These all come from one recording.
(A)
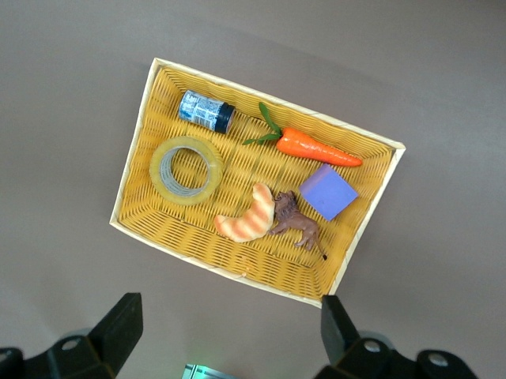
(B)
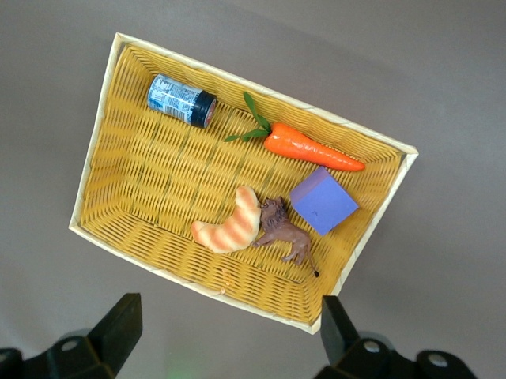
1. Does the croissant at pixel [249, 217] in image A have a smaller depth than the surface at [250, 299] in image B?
No
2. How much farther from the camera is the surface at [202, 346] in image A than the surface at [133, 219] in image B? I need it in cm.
12.9 cm
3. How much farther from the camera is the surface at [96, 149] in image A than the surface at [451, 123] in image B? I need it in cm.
13.2 cm
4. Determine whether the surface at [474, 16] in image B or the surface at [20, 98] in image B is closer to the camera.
The surface at [474, 16] in image B
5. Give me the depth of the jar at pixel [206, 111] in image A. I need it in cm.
46.0 cm
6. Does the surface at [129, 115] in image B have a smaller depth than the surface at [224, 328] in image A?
Yes
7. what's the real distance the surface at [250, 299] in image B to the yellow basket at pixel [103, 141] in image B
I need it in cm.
29.9 cm
